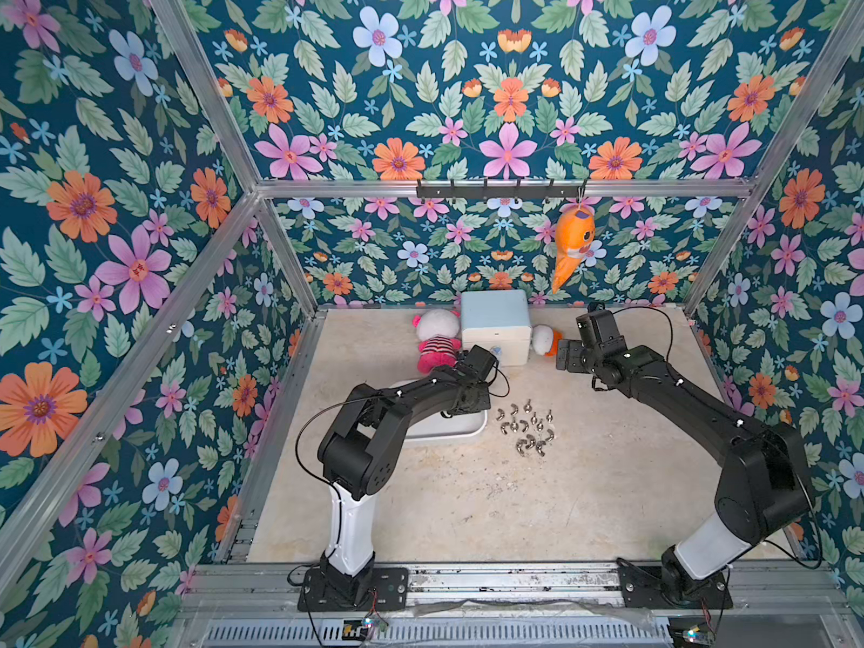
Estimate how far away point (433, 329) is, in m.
1.087
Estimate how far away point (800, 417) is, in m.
0.852
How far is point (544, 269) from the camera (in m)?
1.161
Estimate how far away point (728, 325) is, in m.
1.083
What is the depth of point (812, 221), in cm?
81.0
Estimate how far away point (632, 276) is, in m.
1.187
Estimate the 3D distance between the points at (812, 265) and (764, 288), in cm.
14.2
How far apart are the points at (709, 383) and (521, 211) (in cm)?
68.2
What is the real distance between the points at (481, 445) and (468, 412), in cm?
10.4
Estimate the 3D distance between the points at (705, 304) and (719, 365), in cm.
19.7
